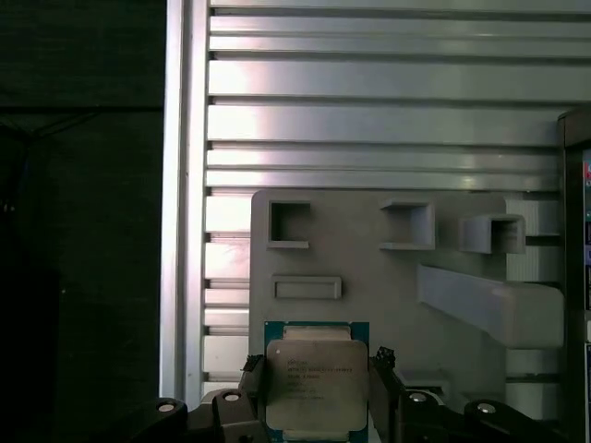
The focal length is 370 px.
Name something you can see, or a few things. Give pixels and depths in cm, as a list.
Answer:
- ribbed aluminium worktop (369, 121): 31.7 cm
- grey plastic fixture tray (369, 278): 30.7 cm
- small square silvery-topped cpu (314, 382): 15.2 cm

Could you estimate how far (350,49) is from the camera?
0.319 meters

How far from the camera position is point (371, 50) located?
0.319m

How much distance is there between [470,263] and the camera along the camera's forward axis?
30.9 centimetres

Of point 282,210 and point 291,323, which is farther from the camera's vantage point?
point 282,210

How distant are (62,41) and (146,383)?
1131 millimetres

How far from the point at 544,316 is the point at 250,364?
0.447 ft

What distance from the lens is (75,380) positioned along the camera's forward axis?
3.721 feet

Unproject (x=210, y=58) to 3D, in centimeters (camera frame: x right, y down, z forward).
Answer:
(-7.4, -14.8, 32.1)

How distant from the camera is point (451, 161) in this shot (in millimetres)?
317

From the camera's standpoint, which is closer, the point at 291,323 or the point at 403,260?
the point at 291,323

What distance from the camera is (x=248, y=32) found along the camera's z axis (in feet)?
1.052

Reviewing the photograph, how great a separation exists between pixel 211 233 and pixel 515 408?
30.3 centimetres

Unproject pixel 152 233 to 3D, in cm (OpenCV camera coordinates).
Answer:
(-44.5, 2.3, 114.7)

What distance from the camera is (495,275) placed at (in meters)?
0.309

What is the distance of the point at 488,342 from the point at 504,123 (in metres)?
0.191

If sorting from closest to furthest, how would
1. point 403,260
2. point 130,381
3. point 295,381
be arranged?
point 295,381 < point 403,260 < point 130,381

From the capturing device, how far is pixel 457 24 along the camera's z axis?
12.60 inches
